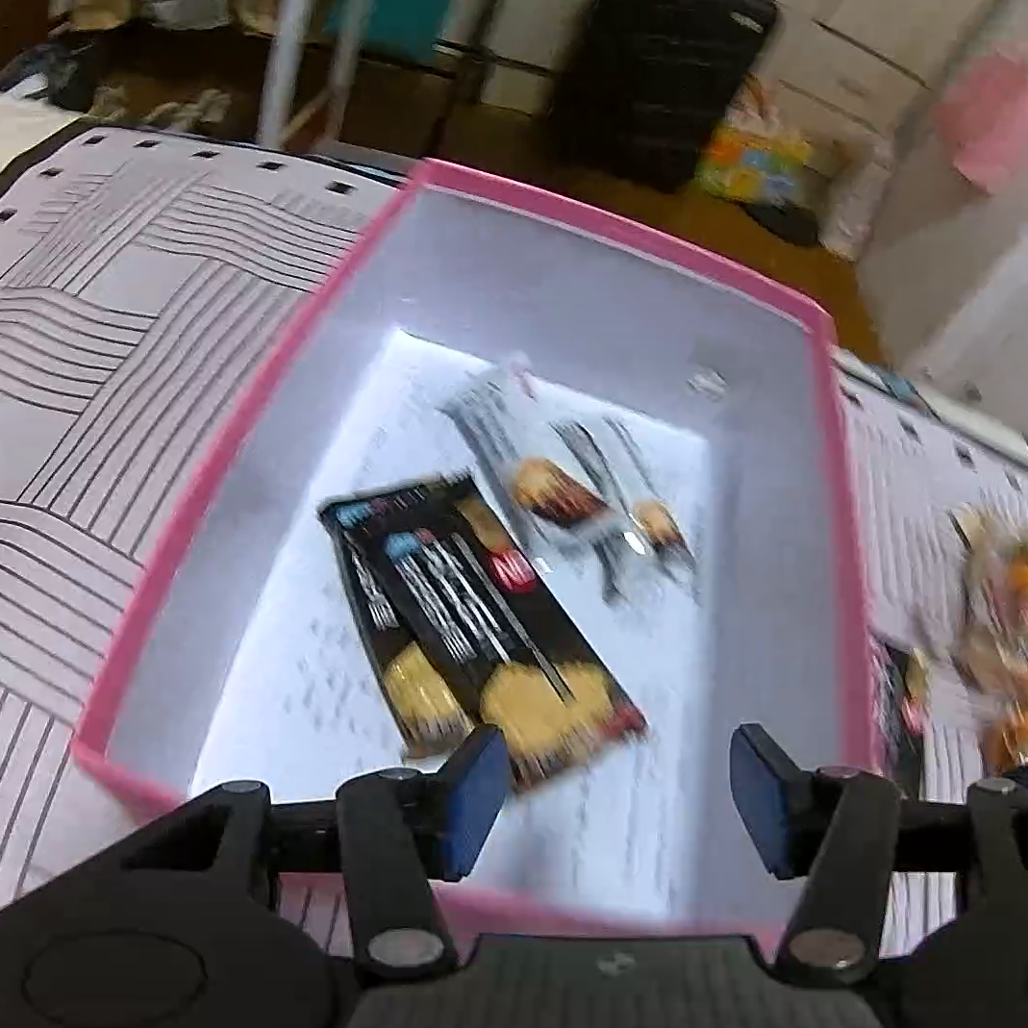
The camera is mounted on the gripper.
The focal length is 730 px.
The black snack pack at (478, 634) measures 2.0 in across.
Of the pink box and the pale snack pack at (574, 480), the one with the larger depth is the pale snack pack.
